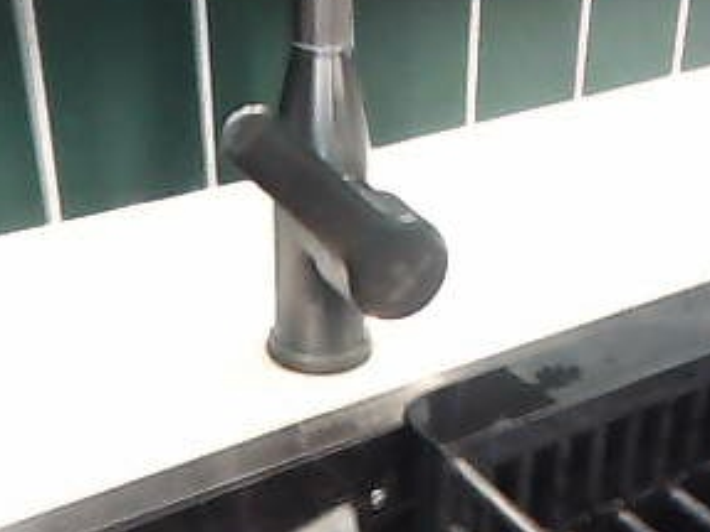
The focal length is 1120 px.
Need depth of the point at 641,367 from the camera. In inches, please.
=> 19.2 inches
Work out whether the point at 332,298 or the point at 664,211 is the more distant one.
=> the point at 664,211
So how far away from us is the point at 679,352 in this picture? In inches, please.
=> 19.7 inches
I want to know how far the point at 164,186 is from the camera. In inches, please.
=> 20.4 inches
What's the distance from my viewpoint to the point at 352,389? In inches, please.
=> 18.9 inches
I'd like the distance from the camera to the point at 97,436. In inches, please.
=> 17.6 inches
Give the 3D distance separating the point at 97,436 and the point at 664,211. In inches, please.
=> 14.0 inches
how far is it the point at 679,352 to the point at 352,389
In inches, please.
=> 5.7 inches
